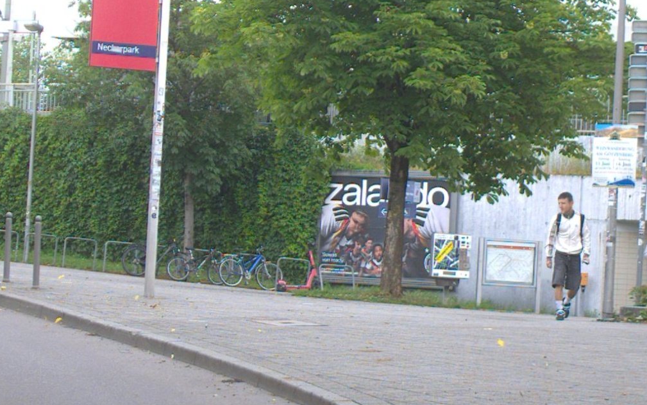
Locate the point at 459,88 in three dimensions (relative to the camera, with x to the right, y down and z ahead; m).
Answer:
(2.26, -1.89, 36.73)

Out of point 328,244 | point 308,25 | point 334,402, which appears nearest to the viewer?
point 334,402

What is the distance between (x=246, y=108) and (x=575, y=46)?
1982 centimetres

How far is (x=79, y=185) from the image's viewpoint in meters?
59.5

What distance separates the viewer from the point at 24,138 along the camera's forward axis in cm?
6050

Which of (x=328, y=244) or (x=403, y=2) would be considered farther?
(x=328, y=244)

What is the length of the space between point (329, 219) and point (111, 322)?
34282mm

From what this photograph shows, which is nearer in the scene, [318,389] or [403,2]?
[318,389]

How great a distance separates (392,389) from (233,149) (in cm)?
4011

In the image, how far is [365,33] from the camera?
35.6 m

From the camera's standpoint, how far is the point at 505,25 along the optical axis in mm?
36899

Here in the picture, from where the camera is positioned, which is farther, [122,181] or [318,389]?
[122,181]

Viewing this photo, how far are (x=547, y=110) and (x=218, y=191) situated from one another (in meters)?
18.9

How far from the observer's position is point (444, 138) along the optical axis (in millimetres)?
37370

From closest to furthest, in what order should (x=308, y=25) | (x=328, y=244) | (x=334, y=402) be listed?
(x=334, y=402) → (x=308, y=25) → (x=328, y=244)

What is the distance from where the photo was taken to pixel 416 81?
37.7 m

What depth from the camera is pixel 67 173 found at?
5990 centimetres

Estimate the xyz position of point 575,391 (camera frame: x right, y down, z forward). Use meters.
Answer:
(1.78, 1.33, 15.63)

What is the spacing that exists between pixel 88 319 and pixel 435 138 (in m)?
15.2

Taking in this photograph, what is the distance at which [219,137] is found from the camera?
180 feet

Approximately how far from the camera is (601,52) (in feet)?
124

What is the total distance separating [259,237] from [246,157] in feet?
7.72

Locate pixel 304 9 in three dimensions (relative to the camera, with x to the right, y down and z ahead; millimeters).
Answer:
(-300, -3128, 35936)
